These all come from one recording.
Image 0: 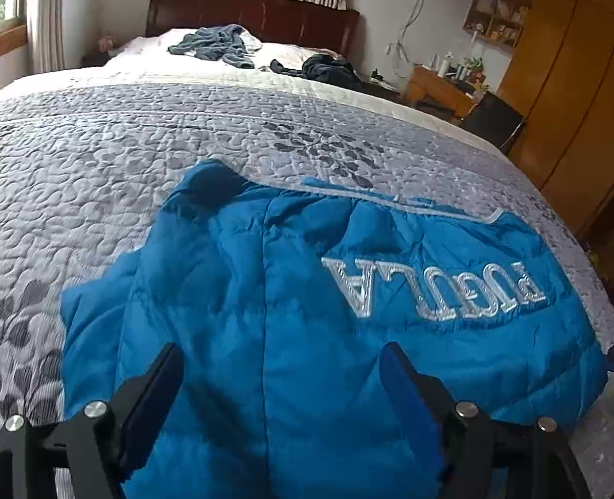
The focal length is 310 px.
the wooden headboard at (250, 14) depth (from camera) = 2112 mm
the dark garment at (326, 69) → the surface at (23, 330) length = 913 mm
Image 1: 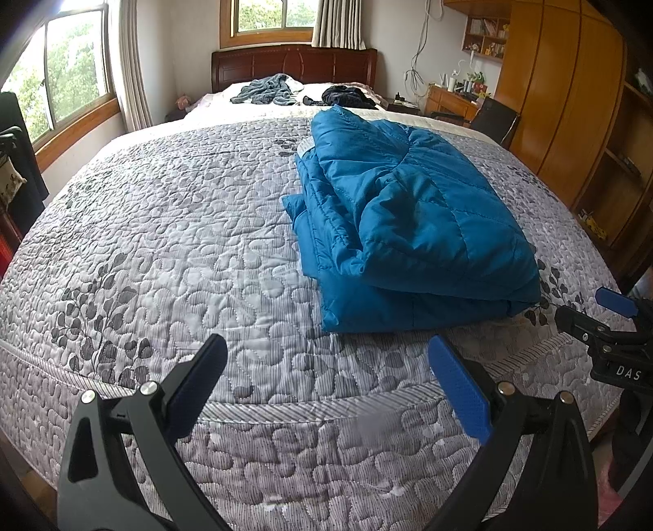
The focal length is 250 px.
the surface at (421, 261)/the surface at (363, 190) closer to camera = The surface at (421, 261)
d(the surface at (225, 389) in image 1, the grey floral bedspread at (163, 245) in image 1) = 203 mm
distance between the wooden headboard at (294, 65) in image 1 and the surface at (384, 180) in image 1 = 2908 mm
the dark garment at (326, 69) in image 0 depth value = 802 mm
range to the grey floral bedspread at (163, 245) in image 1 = 274 mm
